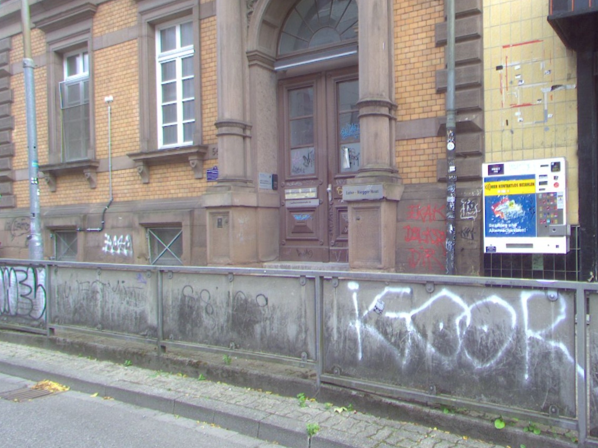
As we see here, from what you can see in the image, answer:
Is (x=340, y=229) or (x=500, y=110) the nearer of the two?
(x=500, y=110)

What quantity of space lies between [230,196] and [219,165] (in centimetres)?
113

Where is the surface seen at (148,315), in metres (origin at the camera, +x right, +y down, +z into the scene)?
(-1.56, 0.93, 5.68)

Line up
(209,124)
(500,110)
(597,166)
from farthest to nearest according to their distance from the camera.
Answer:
(209,124) → (500,110) → (597,166)

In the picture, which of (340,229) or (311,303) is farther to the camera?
(340,229)

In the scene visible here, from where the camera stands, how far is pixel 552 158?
19.0ft

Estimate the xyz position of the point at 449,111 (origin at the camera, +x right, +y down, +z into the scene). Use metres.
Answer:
(1.89, -1.36, 6.28)

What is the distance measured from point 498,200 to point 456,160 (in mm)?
824

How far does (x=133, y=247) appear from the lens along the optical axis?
1005cm

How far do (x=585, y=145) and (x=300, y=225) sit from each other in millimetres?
4549

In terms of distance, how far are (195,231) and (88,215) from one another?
304 centimetres

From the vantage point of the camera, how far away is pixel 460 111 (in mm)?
6432

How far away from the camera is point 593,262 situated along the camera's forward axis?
18.1ft

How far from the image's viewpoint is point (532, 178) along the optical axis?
546 cm

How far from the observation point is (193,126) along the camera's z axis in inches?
385

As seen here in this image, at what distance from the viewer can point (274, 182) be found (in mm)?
8815

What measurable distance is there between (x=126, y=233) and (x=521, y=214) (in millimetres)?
7387

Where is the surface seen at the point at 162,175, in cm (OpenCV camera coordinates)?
(-247, -86, 994)

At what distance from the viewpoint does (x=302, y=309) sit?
439 cm

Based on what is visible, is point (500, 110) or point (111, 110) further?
point (111, 110)

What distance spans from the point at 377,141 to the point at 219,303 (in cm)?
305

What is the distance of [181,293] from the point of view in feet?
17.8

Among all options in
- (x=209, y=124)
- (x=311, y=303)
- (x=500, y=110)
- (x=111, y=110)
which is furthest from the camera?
(x=111, y=110)
